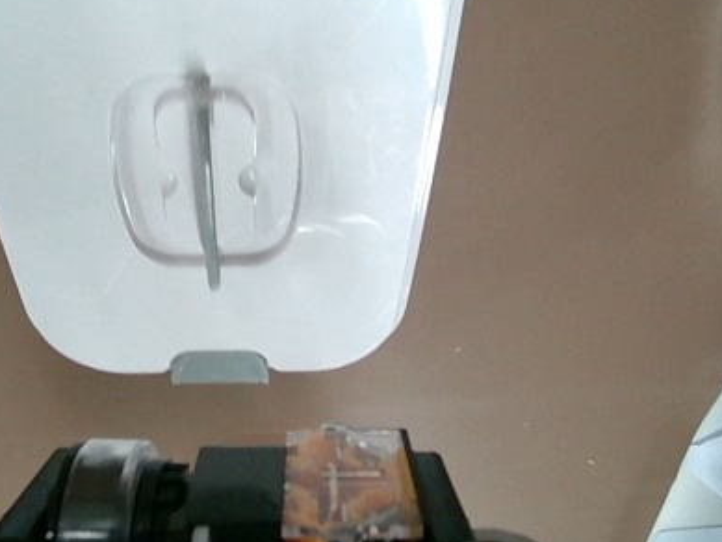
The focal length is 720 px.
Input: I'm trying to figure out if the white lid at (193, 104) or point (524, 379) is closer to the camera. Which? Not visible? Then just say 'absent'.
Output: white lid at (193, 104)
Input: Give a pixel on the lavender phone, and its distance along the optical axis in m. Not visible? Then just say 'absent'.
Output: absent
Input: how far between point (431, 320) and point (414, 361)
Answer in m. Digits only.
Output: 0.061
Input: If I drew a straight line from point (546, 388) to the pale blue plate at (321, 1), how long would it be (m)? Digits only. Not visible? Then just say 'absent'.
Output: absent
